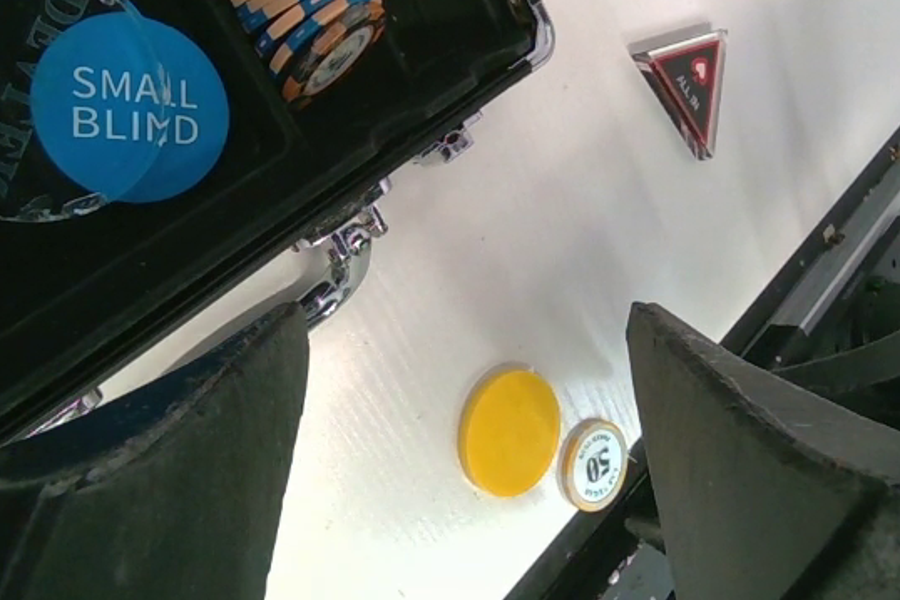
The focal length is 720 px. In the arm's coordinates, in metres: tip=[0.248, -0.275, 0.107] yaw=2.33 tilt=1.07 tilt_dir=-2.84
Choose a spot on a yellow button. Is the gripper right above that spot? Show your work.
Yellow button: pixel (509, 437)
Spot straight below the gripper: (269, 295)
Error right in the image ≈ 0.097 m
Error up in the image ≈ -0.060 m
Image right, in the arm's axes = (cos(yaw), sin(yaw)) = (cos(2.33), sin(2.33)) = (-0.688, 0.725)
Image up, in the arm's axes = (-sin(yaw), cos(yaw)) = (-0.725, -0.688)
Move = error right × image right + error up × image up = 0.097 × (-0.688, 0.725) + (-0.060) × (-0.725, -0.688) = (-0.023, 0.112) m
Target = tip + move = (0.248, -0.275) + (-0.023, 0.112) = (0.225, -0.163) m
Length of the move = √((-0.023)² + 0.112²) = 0.114 m
Lined up (within 0.02 m)? 0.114 ≥ 0.02, so no
